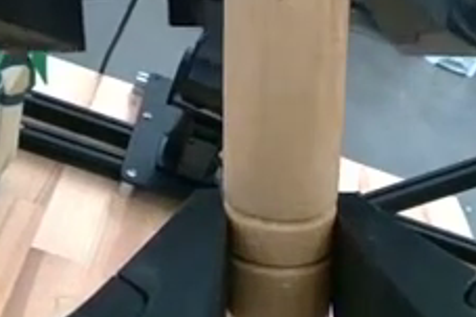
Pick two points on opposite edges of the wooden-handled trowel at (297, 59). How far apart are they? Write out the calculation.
True span ≈ 1.6 cm
Opposite edges: (222, 58), (344, 61)
Span in pixels = √((344 - 222)² + (61 - 58)²) = 122 px
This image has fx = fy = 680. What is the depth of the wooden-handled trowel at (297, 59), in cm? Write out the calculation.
Distance from the camera = focal length × true span / span in pixels = 680 × 1.6 / 122 = 8.9 cm
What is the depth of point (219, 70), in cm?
60.7
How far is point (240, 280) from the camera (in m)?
0.099
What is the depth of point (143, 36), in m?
3.011
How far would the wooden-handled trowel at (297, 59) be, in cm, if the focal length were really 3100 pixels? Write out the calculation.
Distance from the camera = focal length × true span / span in pixels = 3100 × 1.6 / 122 = 40.7 cm
